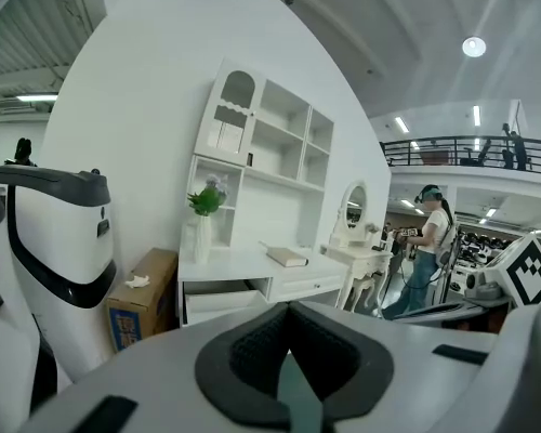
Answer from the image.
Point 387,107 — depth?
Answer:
Depth: 3.324 meters.
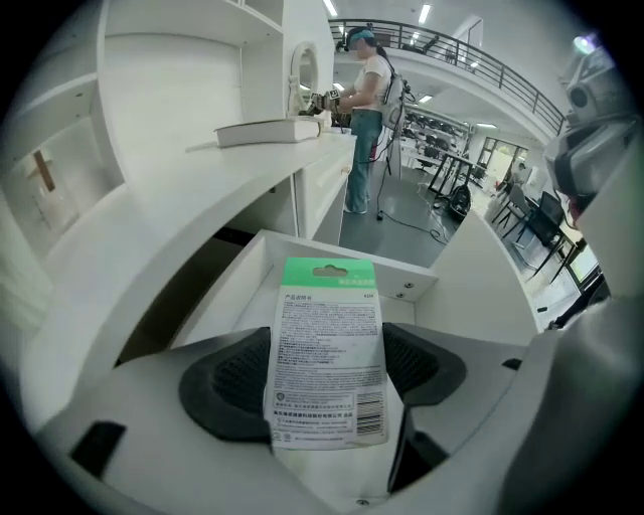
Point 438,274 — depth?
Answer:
Depth: 0.197 meters.
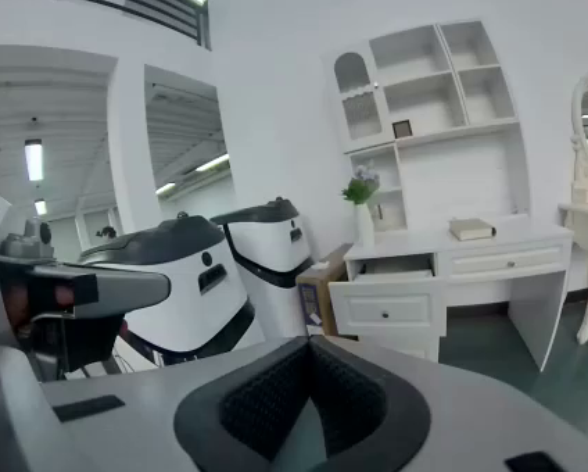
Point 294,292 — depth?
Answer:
Depth: 1.193 meters.
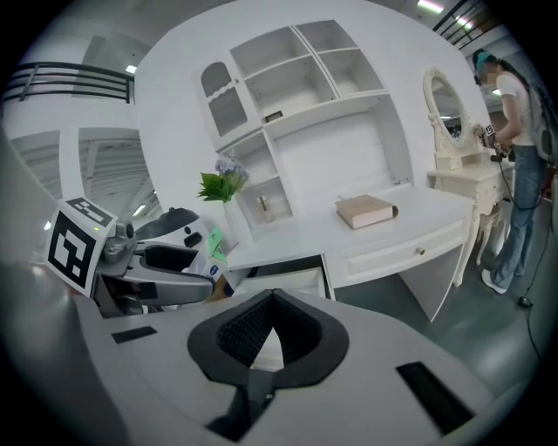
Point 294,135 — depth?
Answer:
Depth: 0.764 meters.
